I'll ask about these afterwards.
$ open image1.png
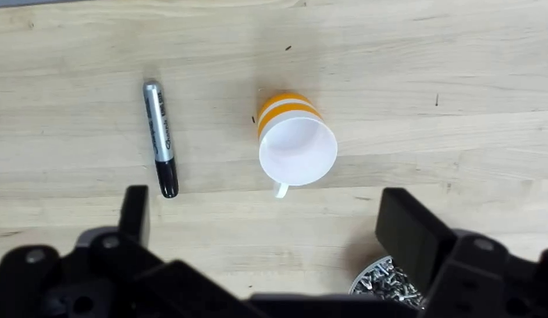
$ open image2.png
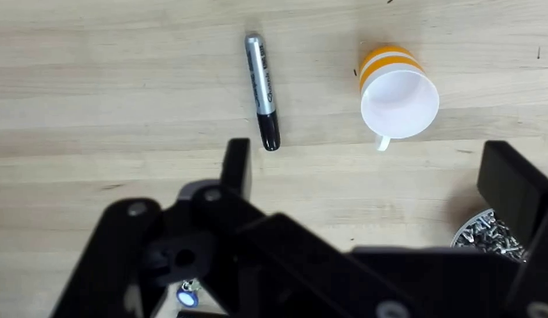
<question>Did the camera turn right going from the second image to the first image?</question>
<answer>Yes.</answer>
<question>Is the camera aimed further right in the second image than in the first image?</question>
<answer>No.</answer>
